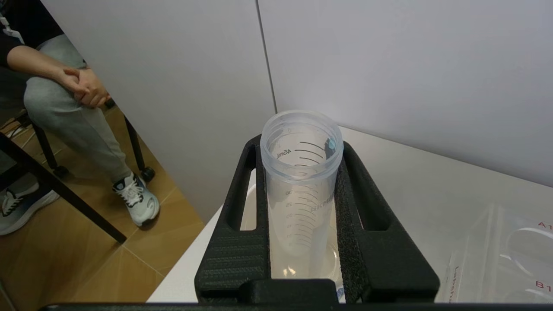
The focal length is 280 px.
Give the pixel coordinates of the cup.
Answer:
(300, 224)

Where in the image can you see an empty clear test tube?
(302, 181)

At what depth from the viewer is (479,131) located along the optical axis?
0.24 m

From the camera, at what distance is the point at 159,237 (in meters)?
1.18

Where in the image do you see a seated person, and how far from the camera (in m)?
[65,95], 0.900 m

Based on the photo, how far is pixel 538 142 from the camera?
0.23 m

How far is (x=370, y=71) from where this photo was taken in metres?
0.26

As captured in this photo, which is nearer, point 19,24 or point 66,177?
point 19,24

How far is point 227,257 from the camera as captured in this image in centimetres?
7.2

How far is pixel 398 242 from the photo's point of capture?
2.87 inches

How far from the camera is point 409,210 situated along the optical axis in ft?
0.84

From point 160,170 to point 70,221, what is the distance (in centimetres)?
46.9

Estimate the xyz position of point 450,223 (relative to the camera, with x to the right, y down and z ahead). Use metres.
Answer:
(0.151, 0.059, 0.236)

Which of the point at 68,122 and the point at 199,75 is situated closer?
the point at 199,75

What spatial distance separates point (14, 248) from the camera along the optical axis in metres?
1.28

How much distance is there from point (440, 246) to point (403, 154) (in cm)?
10.0

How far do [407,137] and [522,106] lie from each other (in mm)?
96

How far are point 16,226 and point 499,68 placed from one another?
1.87 meters

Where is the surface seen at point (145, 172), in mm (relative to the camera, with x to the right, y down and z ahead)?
(-653, 97, 1414)
